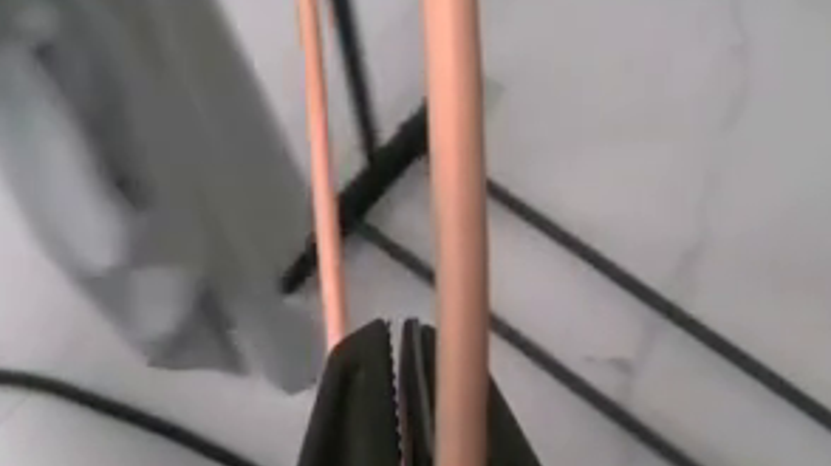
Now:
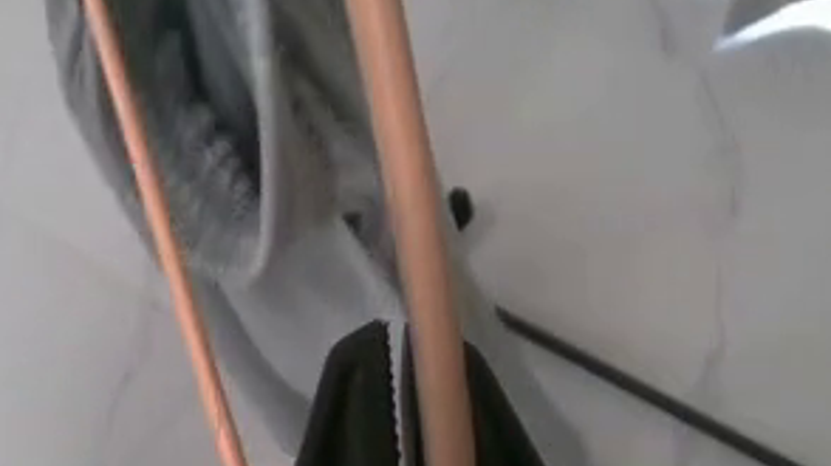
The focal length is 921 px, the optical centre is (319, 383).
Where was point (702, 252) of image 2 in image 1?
[699, 149]
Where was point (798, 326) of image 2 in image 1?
[780, 229]
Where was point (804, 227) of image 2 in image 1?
[803, 134]
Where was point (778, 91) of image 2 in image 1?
out of view
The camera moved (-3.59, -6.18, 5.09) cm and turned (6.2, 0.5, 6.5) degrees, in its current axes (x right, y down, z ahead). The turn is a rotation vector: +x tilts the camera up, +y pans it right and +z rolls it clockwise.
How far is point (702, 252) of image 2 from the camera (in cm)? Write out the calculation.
Same point in image 1: (699, 149)
Lens distortion: small
Corrected for the turn = (699, 149) rotated by (-6.2, -0.5, -6.5) degrees = (658, 213)
Shift in x = 658 − 702 = -44 px
Pixels from centre = 658 − 319 = 339 px
Depth = (focal length × move right − pixels from centre × move ahead) / shift = (921 × (-3.59) − 339 × 5.09) / (-44) = (-3306.39 − 1725.51) / (-44) = -5031.9 / (-44) = 114.4 cm
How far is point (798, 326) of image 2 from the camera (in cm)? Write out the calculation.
Same point in image 1: (780, 229)
Lens distortion: small
Corrected for the turn = (780, 229) rotated by (-6.2, -0.5, -6.5) degrees = (749, 281)
Shift in x = 749 − 798 = -49 px
Pixels from centre = 749 − 319 = 430 px
Depth = (focal length × move right − pixels from centre × move ahead) / shift = (921 × (-3.59) − 430 × 5.09) / (-49) = (-3306.39 − 2188.7) / (-49) = -5495.09 / (-49) = 112.1 cm
